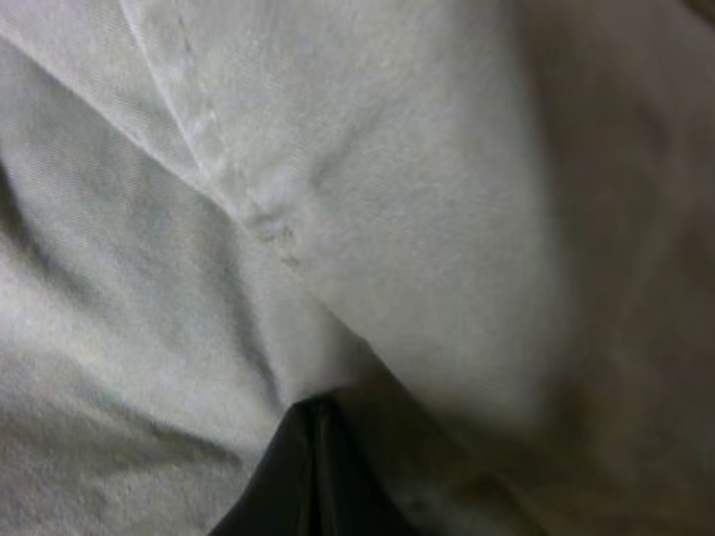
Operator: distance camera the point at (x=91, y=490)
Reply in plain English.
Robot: 0.094 m, roughly.
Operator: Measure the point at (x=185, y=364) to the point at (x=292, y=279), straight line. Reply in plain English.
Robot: About 0.027 m apart.
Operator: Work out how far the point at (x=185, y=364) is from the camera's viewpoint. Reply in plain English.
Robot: 0.092 m.
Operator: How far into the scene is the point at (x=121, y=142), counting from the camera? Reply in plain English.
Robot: The point at (x=121, y=142) sits about 0.096 m away.
